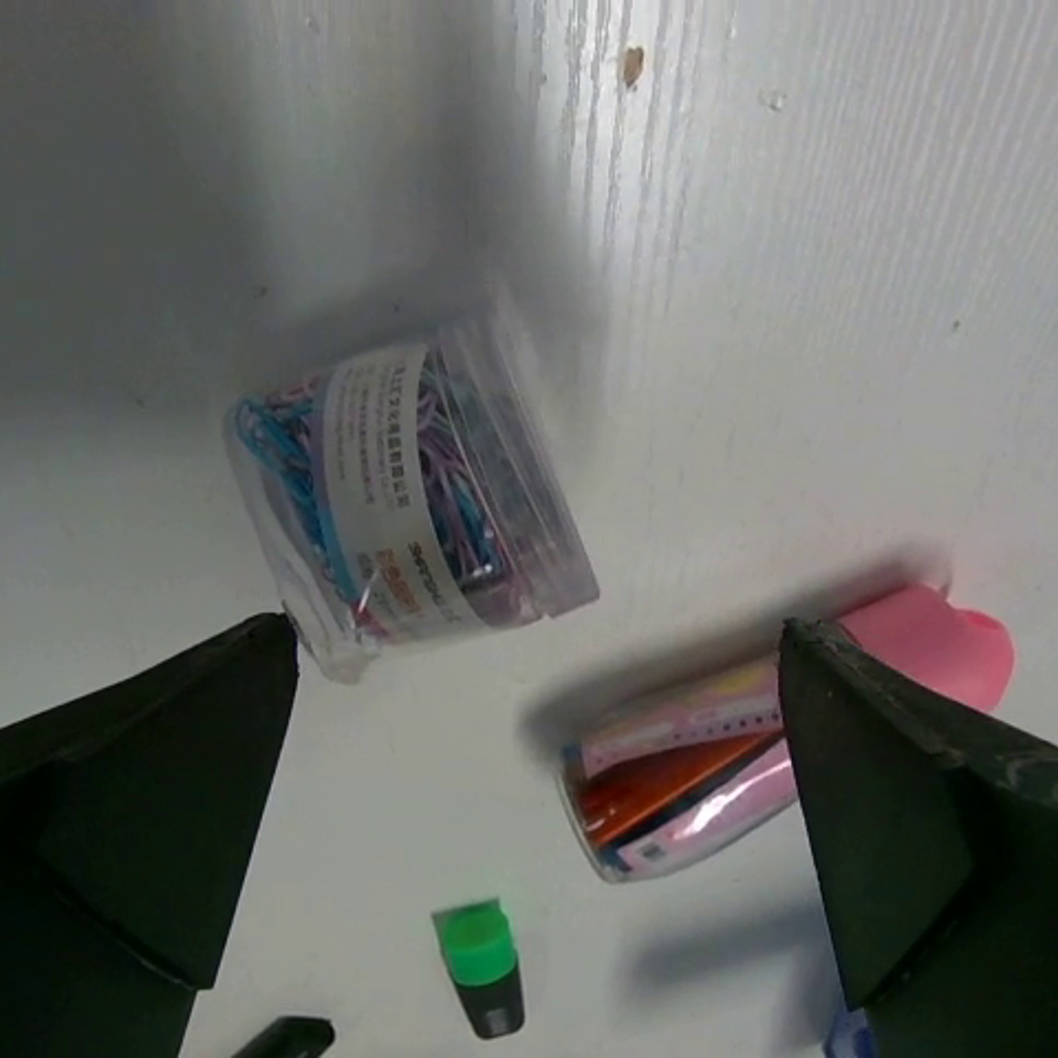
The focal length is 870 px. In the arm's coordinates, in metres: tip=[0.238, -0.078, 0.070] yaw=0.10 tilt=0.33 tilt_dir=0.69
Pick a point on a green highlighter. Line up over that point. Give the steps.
Green highlighter: at (474, 935)
Spot straight below the gripper: (521, 601)
Error right in the image ≈ -0.016 m
Error up in the image ≈ -0.212 m
Image right, in the arm's axes = (cos(yaw), sin(yaw)) = (cos(0.10), sin(0.10)) = (0.995, 0.100)
Image up, in the arm's axes = (-sin(yaw), cos(yaw)) = (-0.100, 0.995)
Move = error right × image right + error up × image up = -0.016 × (0.995, 0.100) + (-0.212) × (-0.100, 0.995) = (0.005, -0.213) m
Goal = tip + move = (0.238, -0.078) + (0.005, -0.213) = (0.243, -0.291) m
Distance to move = √(0.005² + (-0.213)²) = 0.213 m
Already lined up (within 0.02 m)? 0.213 ≥ 0.02, so no
